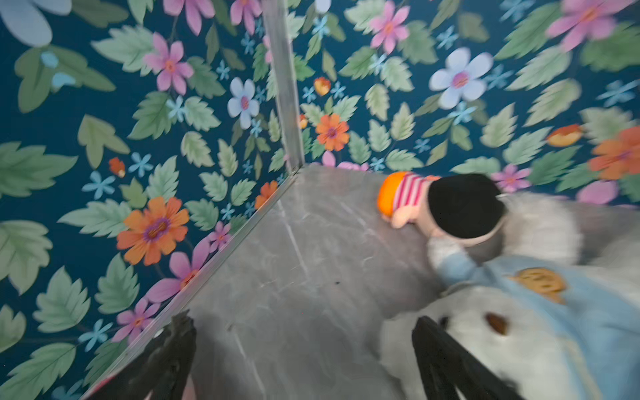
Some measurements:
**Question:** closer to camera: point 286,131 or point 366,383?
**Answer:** Point 366,383

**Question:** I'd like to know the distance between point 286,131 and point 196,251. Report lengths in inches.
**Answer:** 13.7 inches

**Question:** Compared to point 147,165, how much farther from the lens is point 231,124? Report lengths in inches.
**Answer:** 5.0 inches

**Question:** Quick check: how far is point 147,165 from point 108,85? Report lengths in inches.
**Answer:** 3.6 inches

